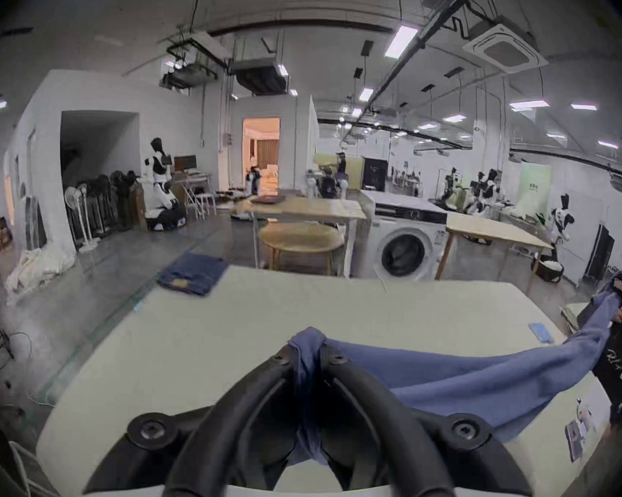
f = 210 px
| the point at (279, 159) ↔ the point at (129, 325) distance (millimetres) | 5939 |
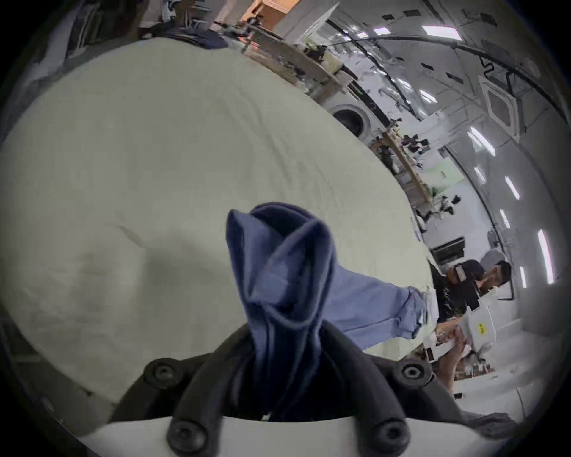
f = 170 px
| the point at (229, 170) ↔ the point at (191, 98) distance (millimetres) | 196 |
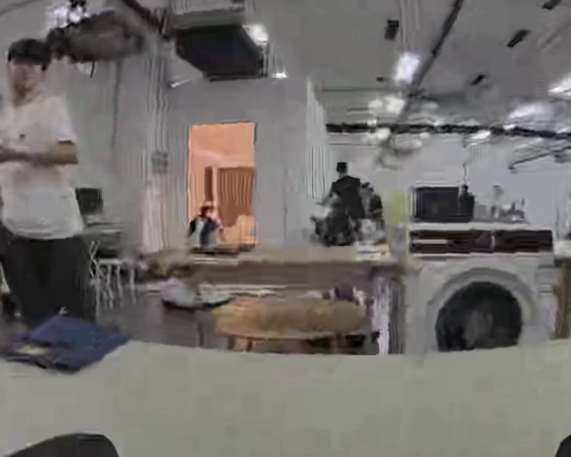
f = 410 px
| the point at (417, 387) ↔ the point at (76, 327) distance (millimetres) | 818 |
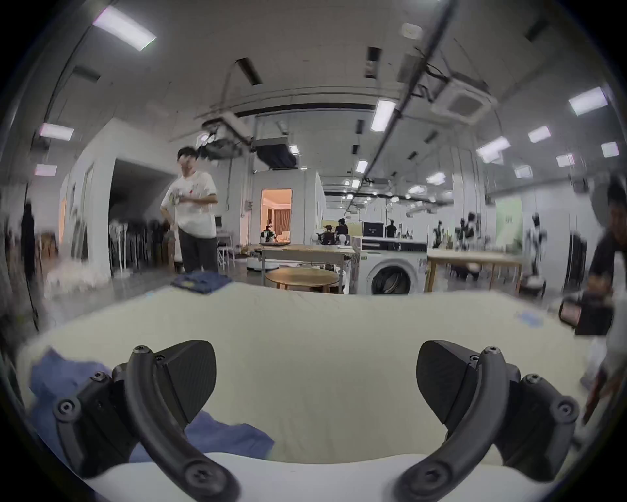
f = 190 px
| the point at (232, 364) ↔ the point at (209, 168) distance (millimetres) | 6189 |
